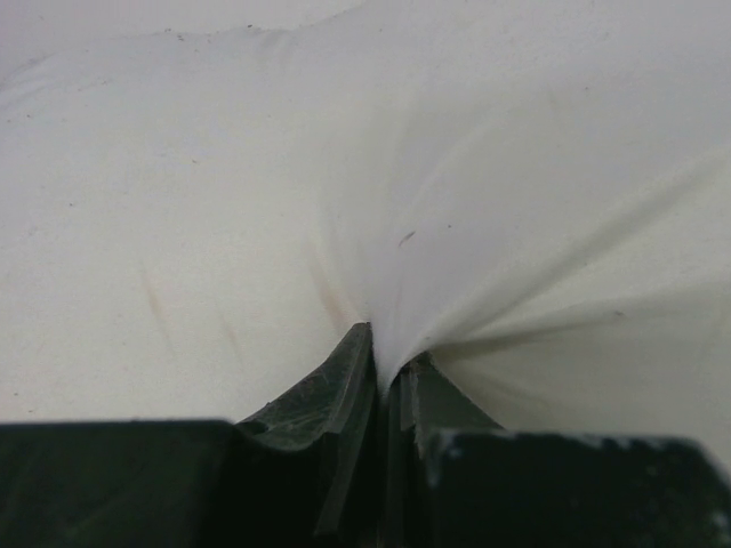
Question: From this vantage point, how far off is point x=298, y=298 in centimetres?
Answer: Roughly 19.0 centimeters

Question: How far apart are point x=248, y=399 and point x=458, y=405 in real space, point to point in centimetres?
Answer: Roughly 12.3 centimeters

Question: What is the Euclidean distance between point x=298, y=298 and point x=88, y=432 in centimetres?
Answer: Roughly 15.4 centimeters

